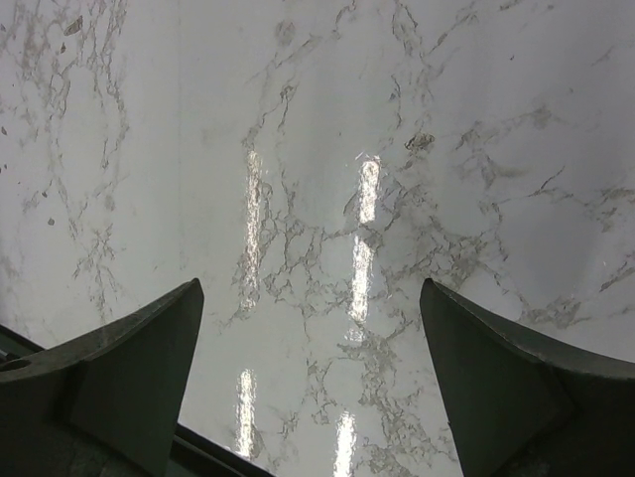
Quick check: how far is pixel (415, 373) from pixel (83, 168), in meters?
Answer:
0.295m
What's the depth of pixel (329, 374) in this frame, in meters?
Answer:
0.229m
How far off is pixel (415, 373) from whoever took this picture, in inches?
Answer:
8.0in
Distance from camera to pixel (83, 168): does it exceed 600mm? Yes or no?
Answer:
No
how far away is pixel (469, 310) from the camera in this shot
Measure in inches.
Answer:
4.4in
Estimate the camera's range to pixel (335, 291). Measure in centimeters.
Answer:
21.8cm
